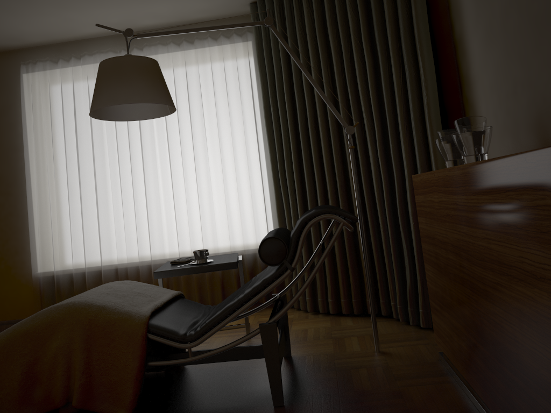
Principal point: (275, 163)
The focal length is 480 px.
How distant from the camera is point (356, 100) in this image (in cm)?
320

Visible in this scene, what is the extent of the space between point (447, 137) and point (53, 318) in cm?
191

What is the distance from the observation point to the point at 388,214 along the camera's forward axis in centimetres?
298

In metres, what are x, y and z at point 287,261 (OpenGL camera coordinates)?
(0.05, -0.42, -2.05)

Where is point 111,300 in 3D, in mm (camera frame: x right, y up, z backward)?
(-762, -634, -2203)

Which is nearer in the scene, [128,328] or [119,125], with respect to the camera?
[128,328]

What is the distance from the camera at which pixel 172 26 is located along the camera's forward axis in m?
4.16

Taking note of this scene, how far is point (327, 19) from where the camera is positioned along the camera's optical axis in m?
3.30

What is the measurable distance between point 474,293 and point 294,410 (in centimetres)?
89

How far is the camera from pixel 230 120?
395cm

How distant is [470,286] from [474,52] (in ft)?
4.62

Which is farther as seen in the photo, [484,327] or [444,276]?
[444,276]

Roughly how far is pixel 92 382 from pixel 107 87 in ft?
4.48

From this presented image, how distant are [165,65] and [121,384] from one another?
2716 mm

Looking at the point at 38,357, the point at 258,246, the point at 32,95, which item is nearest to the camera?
the point at 38,357

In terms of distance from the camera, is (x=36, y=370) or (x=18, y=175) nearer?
(x=36, y=370)

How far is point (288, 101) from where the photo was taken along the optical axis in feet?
11.8

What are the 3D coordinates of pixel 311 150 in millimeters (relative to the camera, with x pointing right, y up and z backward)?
(264, 95, -3512)

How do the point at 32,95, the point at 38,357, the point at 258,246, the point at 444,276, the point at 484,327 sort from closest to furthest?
the point at 484,327 → the point at 444,276 → the point at 38,357 → the point at 258,246 → the point at 32,95

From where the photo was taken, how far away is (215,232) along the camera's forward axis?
12.8 ft

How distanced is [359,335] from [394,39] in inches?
70.8

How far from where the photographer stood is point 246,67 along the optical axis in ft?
13.2

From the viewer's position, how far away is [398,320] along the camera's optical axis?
9.97 feet
